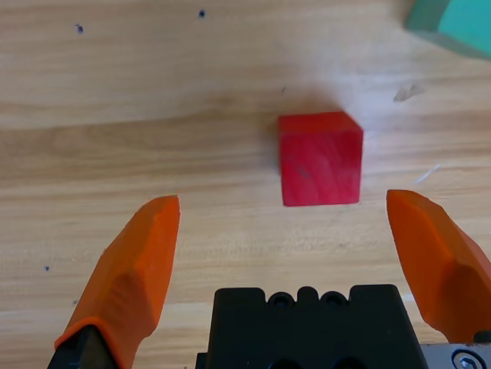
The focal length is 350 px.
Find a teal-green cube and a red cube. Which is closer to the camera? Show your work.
Teal-green cube: pixel (478, 12), depth ≈ 14.7 cm
Red cube: pixel (321, 143), depth ≈ 16.9 cm
Depths: 14.7 < 16.9
Closer to the camera: teal-green cube
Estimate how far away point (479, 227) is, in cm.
23.5
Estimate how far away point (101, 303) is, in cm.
8.3
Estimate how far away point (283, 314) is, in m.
0.074
